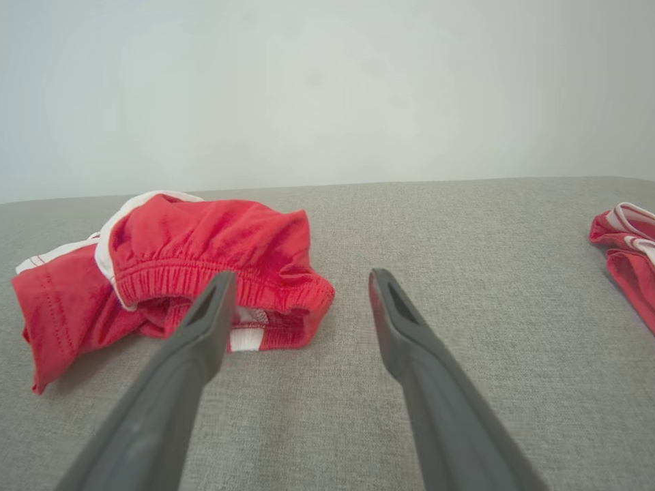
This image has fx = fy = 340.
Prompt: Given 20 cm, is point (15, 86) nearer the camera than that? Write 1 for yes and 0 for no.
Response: 0

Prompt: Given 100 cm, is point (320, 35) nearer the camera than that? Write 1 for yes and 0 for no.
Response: 1

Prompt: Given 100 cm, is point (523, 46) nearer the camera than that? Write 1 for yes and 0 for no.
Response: 1

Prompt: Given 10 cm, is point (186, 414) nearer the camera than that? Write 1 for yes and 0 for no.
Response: 1

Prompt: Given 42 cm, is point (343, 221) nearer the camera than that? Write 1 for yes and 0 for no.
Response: 1

